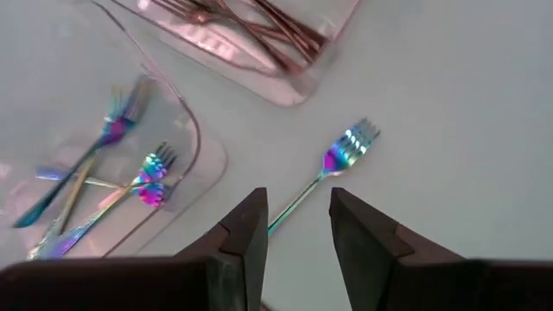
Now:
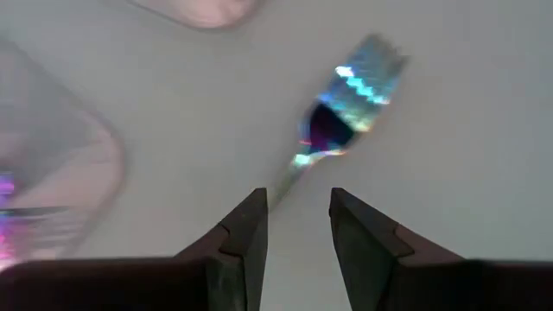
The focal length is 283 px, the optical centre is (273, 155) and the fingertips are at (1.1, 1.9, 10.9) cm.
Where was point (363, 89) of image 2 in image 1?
[355, 142]
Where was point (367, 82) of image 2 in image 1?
[358, 138]
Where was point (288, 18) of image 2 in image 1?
[323, 106]
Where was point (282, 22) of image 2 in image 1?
[320, 108]
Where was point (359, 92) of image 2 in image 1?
[353, 143]
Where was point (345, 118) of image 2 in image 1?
[343, 158]
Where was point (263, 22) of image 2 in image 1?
[311, 107]
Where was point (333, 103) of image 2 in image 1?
[338, 147]
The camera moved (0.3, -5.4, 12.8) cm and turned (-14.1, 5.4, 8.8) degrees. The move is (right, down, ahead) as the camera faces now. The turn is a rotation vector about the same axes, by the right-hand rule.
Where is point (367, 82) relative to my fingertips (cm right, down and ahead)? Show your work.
Match in image 1: (358, 138)
Lens distortion: small
With the camera's turn undone = (358, 138) rotated by (14.1, -5.4, -8.8) degrees = (324, 56)
Disparity in x = 324 − 367 = -43 px
Pixels from centre = 324 − 273 = 51 px
Depth = (focal length × move right − pixels from centre × move ahead) / disparity = (283 × 0.3 − 51 × 12.8) / (-43) = (84.9 − 652.8) / (-43) = -567.9 / (-43) = 13.2 cm
Right of the camera = (x − centre x) × depth / focal length = (367 − 273) × 13.2 / 283 = 4.4 cm
Down from the camera = (y − centre y) × depth / focal length = (82 − 155) × 13.2 / 283 = -3.4 cm
Offset = (right, down, depth) − fingertips = (4.4, -3.4, 13.2) − (1.1, 1.9, 10.9) = (3.3, -5.3, 2.3) cm
Between the fingers? no
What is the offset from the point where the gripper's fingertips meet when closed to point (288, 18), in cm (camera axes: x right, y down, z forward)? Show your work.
Match in image 1: (323, 106)
Lens distortion: small
With the camera's turn undone = (323, 106) rotated by (14.1, -5.4, -8.8) degrees = (285, 25)
Disparity in y = 25 − 18 = 7 px, too small to triangulate
Estimated depth ≈ 14.5 cm
Right of the camera = (x − centre x) × depth / focal length = (288 − 273) × 14.5 / 283 = 0.8 cm
Down from the camera = (y − centre y) × depth / focal length = (18 − 155) × 14.5 / 283 = -7.0 cm
Offset = (right, down, depth) − fingertips = (0.8, -7.0, 14.5) − (1.1, 1.9, 10.9) = (-0.3, -8.9, 3.6) cm
Between the fingers? no
